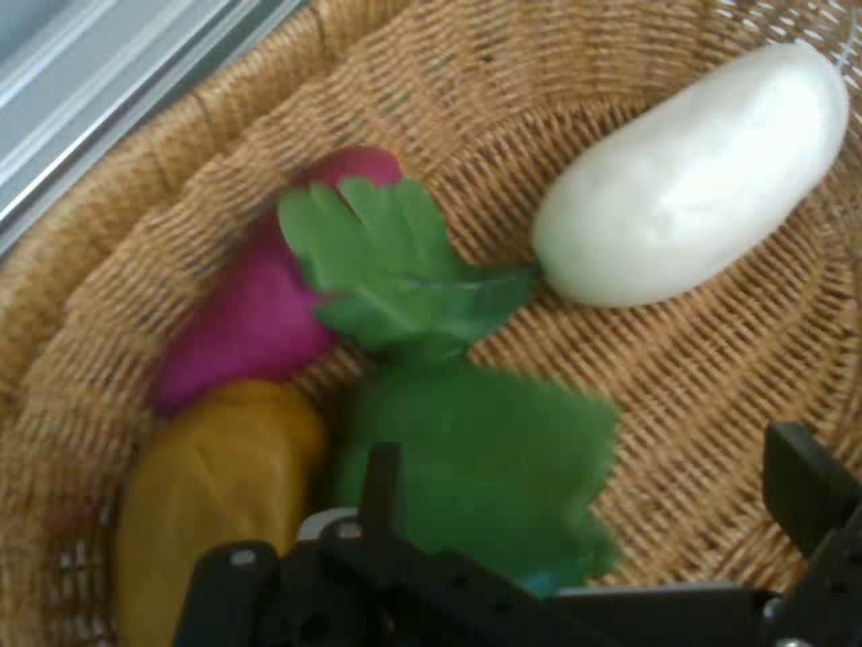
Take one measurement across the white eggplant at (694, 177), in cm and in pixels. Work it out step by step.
Physical size ≈ 5.7 cm
Endpoints: (651, 109), (743, 255)
Size in pixels = sqrt((743 - 651)^2 + (255 - 109)^2) = 173 px
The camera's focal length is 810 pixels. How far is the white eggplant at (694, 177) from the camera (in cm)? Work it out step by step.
Distance = focal length * physical size / size in pixels = 810 * 5.7 / 173 = 26.7 cm
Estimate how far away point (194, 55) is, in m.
0.336
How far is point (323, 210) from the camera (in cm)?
23.3
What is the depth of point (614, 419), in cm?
21.3
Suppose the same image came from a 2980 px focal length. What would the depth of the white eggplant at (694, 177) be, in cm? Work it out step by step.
Distance = focal length * physical size / size in pixels = 2980 * 5.7 / 173 = 98.2 cm
